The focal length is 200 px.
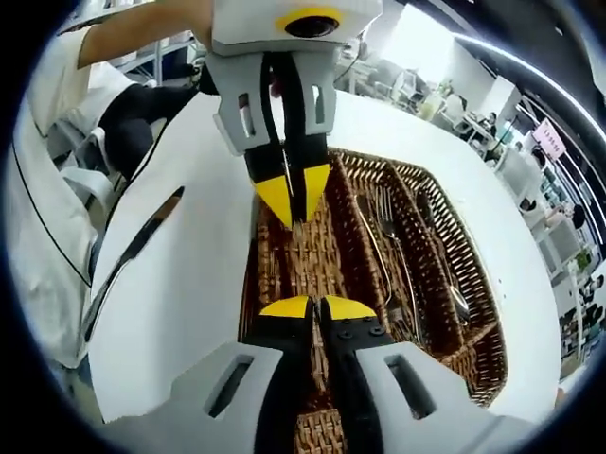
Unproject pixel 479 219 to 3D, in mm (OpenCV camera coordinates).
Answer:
(377, 21, 344)

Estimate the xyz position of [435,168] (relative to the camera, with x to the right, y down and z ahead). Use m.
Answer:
(0.292, -0.101, 0.416)

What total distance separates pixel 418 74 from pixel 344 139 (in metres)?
4.05

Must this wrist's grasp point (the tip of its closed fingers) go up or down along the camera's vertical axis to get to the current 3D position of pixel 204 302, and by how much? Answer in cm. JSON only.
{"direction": "down", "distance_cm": 2.3}

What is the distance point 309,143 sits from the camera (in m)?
0.13

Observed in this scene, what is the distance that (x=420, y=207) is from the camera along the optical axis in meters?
0.27

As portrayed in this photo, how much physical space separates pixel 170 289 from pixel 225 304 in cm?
5.4

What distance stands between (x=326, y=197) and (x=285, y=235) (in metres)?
0.08

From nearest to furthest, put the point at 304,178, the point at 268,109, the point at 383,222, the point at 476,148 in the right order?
the point at 268,109 < the point at 304,178 < the point at 383,222 < the point at 476,148

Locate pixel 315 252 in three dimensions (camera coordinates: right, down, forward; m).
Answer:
(0.001, 0.041, 0.195)

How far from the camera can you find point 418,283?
191 millimetres

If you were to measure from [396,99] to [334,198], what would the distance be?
3.71 m

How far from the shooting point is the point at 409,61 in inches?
105.38

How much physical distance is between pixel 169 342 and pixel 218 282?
7.7cm

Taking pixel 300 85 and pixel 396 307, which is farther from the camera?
pixel 396 307

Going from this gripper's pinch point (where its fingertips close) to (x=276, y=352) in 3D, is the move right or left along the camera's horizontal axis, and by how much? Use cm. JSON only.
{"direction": "left", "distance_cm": 2.5}

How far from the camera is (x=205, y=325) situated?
0.13m

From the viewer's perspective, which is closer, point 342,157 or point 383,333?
point 383,333

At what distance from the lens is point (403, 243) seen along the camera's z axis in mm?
223

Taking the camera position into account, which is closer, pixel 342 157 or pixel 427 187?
pixel 342 157

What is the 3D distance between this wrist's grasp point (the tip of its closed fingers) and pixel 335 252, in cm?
7.3

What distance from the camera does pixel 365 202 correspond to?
0.25 m

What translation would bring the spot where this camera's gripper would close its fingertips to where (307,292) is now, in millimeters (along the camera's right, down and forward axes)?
(-18, 17, 39)

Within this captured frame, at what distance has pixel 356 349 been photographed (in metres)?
0.06

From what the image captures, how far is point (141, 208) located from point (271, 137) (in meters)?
0.19

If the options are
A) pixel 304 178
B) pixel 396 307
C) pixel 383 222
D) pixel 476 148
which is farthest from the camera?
pixel 476 148

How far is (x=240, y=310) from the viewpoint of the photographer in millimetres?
146
